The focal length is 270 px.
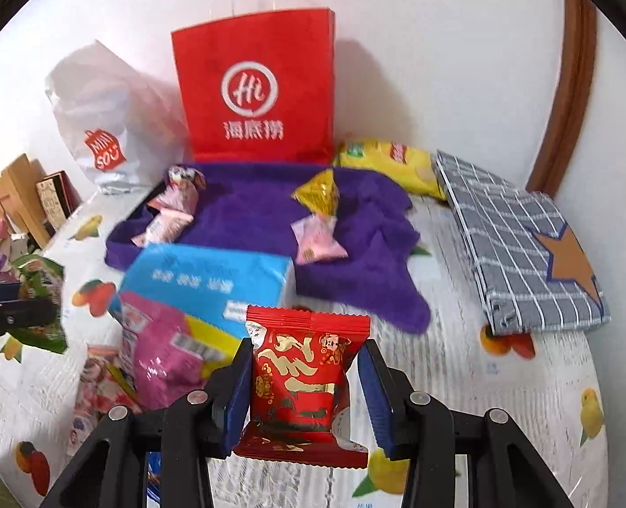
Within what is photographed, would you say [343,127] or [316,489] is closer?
[316,489]

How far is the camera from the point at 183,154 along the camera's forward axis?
42.6 cm

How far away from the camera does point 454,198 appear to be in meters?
0.321

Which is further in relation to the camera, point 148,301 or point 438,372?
point 438,372

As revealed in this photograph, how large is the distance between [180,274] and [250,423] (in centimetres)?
15.3

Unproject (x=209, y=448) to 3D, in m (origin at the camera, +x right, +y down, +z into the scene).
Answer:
(-0.028, 0.052, 0.057)

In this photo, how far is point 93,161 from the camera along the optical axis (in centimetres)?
37.3

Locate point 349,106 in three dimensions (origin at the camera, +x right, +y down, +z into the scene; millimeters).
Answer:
(64, -263, 433)

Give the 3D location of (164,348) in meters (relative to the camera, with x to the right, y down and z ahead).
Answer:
(-0.094, 0.059, 0.149)

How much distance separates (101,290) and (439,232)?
445 mm

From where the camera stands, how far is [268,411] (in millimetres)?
90

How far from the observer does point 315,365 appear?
0.098m

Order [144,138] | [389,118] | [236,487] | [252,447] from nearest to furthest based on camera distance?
[252,447] → [236,487] → [144,138] → [389,118]

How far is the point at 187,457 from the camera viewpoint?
4.6 centimetres

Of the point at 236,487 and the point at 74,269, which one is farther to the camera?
the point at 74,269

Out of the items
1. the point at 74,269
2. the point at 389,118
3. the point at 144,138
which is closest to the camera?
the point at 74,269

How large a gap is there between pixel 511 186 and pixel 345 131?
341 millimetres

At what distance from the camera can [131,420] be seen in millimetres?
56

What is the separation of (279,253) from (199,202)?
0.169m

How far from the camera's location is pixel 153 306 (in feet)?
0.545

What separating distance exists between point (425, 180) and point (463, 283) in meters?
0.184

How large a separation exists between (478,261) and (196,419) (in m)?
0.296

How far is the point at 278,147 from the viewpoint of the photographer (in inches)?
15.06
